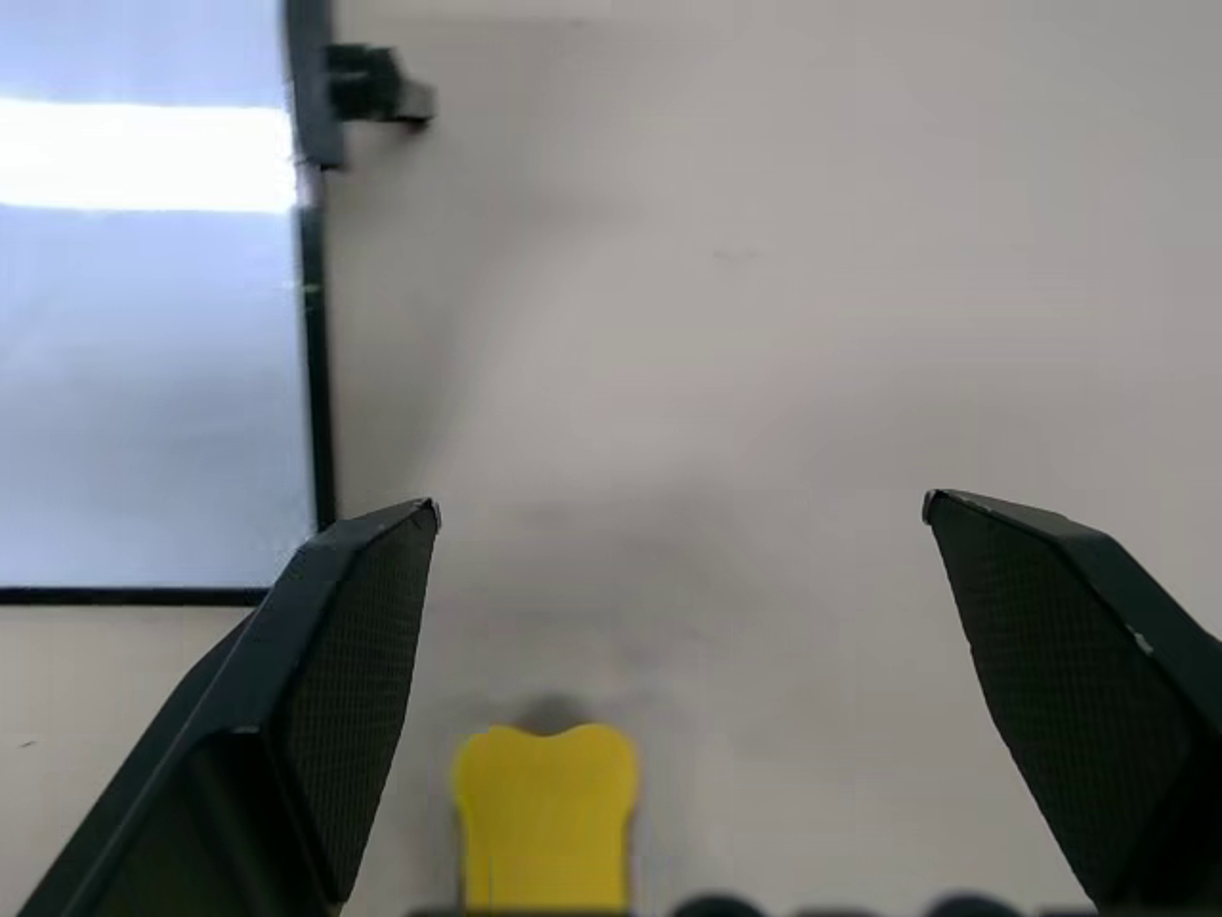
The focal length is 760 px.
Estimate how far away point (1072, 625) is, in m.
0.072
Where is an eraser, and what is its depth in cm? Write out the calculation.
Position in the image: (547, 810)
Endpoints: (455, 819), (632, 819)
Apparent size = 632 − 455 = 177 px
Physical size ≈ 3.5 cm
Distance from the camera = focal length × physical size ÷ apparent size = 760 × 3.5 ÷ 177 = 15.0 cm
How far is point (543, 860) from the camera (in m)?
0.144
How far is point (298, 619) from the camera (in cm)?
6.6
